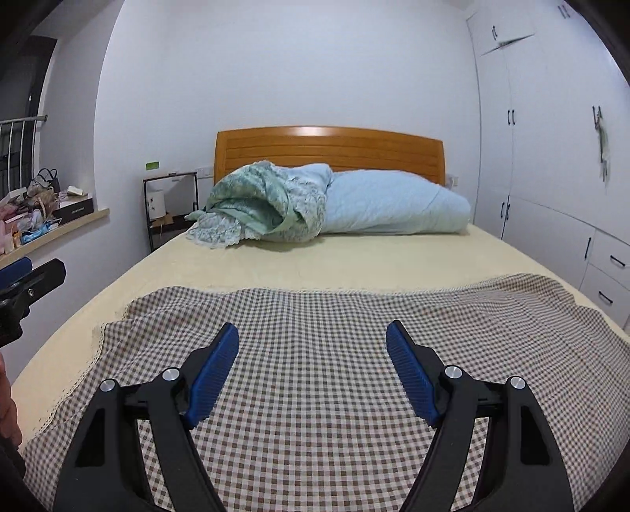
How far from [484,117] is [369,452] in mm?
2350

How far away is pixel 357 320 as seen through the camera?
0.493 m

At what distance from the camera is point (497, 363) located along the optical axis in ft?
1.086

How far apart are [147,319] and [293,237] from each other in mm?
618

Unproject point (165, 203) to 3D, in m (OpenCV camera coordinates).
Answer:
(-1.040, -0.415, 1.444)

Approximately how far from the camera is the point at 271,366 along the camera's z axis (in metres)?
0.360

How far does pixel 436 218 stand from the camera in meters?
1.045

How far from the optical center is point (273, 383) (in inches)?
12.91

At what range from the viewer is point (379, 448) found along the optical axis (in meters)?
0.225

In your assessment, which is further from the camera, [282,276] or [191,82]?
[191,82]

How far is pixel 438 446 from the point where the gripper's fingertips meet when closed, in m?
0.093

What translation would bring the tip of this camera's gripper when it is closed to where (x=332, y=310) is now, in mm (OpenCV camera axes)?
(39, 69, 397)

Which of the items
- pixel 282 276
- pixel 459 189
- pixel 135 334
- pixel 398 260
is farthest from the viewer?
pixel 459 189

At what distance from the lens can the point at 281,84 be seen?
1383 millimetres

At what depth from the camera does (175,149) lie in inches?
58.90

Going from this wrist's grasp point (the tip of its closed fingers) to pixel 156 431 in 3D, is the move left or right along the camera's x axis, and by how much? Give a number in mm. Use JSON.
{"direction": "left", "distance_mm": 47}

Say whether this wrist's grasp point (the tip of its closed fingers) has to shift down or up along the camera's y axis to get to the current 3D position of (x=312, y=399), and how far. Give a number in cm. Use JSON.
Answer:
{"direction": "down", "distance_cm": 15.6}

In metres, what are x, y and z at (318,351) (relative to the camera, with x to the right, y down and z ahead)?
(0.008, 0.154, 0.401)

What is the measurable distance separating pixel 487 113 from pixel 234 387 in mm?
2379

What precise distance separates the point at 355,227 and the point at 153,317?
0.863 m

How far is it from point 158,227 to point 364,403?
1.643 m

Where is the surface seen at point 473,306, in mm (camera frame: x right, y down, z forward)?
(396, 109, 501)

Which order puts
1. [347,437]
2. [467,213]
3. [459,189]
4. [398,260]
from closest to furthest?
1. [347,437]
2. [398,260]
3. [467,213]
4. [459,189]

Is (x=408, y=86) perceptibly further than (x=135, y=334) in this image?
Yes

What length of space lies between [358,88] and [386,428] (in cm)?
189.8

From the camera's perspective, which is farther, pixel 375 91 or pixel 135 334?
pixel 375 91

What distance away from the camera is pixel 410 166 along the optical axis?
1.566 m
